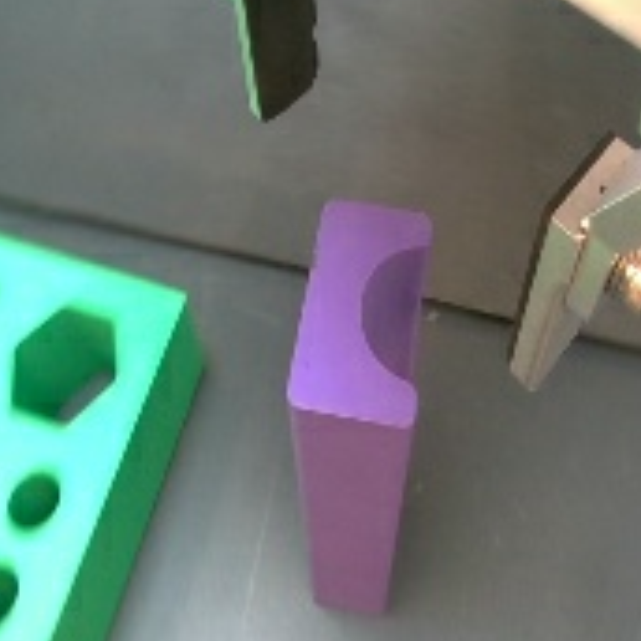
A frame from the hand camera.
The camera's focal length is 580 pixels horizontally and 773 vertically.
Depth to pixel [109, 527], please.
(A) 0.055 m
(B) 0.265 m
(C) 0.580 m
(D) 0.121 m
(B) 0.265 m
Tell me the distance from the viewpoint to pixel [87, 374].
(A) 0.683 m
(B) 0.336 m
(B) 0.336 m
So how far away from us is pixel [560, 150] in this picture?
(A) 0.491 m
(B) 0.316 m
(B) 0.316 m
